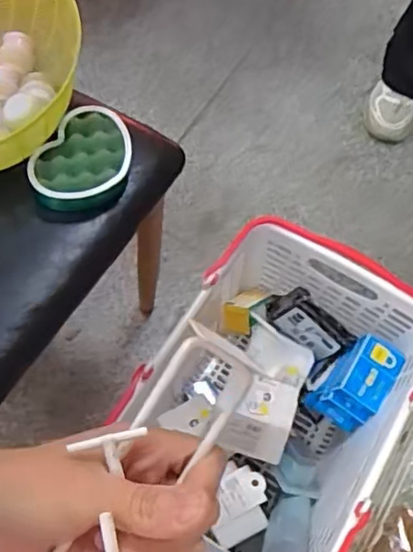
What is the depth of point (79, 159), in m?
0.631
